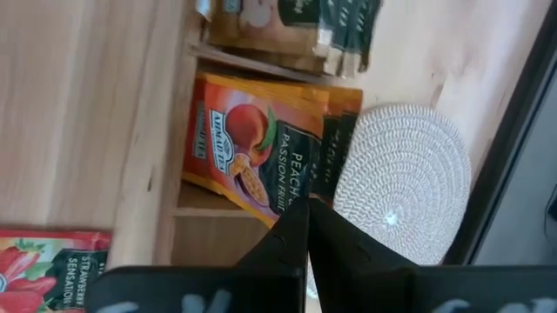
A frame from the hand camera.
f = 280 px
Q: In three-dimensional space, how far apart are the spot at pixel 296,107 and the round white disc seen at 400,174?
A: ~15.7 centimetres
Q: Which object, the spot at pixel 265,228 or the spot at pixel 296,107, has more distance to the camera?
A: The spot at pixel 265,228
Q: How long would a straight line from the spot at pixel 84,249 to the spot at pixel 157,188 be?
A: ~5.5 centimetres
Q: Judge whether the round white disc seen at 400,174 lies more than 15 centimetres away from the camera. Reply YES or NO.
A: YES
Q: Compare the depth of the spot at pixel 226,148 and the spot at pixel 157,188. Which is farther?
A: The spot at pixel 157,188
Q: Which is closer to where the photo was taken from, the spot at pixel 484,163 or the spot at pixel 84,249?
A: The spot at pixel 84,249
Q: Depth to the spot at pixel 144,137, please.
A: ~16.9 centimetres
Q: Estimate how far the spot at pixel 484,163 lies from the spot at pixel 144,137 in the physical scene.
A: ~31.9 centimetres
